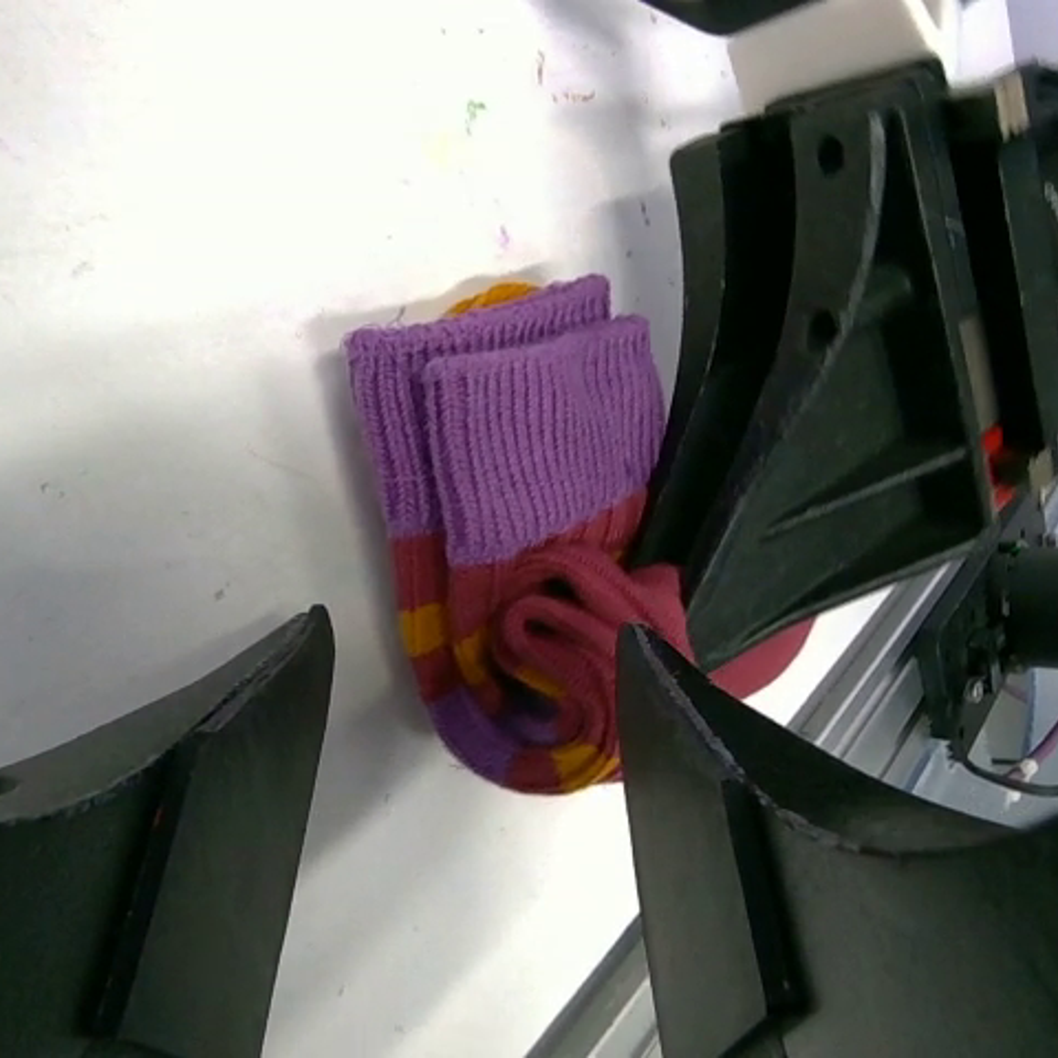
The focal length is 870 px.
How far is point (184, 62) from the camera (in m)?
0.16
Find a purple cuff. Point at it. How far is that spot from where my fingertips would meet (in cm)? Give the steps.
Where the fingertips would meet: pixel (471, 637), depth ≈ 14.9 cm
Purple cuff: pixel (545, 430), depth ≈ 18.0 cm
Ahead = object depth - fingertip depth = 18.0 - 14.9 = 3.1 cm
Right of the fingertips ≈ 1.4 cm
Down from the fingertips ≈ -3.9 cm
Distance = √(ahead² + right² + down²) = √(3.1² + 1.4² + (-3.9)²) = 5.2 cm
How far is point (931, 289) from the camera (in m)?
0.17
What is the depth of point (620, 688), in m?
0.15
